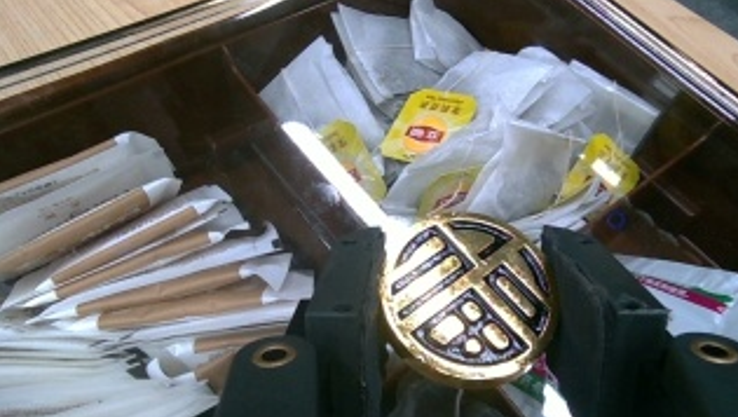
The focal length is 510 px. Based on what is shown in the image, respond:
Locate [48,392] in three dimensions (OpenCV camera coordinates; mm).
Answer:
(-75, 43, 124)

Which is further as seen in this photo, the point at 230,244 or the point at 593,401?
the point at 230,244

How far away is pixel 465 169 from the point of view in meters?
0.161

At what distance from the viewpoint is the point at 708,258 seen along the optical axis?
19.2cm

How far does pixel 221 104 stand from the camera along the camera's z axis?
7.75 inches

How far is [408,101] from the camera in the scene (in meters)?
0.190

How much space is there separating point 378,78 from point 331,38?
2.5cm

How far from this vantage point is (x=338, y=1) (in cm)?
19.8

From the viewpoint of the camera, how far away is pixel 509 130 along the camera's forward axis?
16.7 cm

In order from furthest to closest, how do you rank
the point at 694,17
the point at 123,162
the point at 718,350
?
1. the point at 694,17
2. the point at 123,162
3. the point at 718,350

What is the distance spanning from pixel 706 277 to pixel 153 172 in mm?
178

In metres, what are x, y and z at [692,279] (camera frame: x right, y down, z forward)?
(0.102, 0.022, 0.150)

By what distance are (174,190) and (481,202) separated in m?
0.099

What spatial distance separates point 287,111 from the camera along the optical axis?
0.192 m

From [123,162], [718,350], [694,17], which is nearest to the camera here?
[718,350]

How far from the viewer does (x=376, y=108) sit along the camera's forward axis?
0.632 ft

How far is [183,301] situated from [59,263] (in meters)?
0.043

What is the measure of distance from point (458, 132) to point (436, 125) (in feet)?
0.047

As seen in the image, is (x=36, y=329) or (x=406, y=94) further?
(x=406, y=94)

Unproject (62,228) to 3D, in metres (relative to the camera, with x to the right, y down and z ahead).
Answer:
(-0.090, 0.006, 0.159)

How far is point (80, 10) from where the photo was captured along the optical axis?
0.281 metres

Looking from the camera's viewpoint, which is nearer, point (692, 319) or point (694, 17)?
point (692, 319)

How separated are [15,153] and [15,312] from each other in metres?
0.049
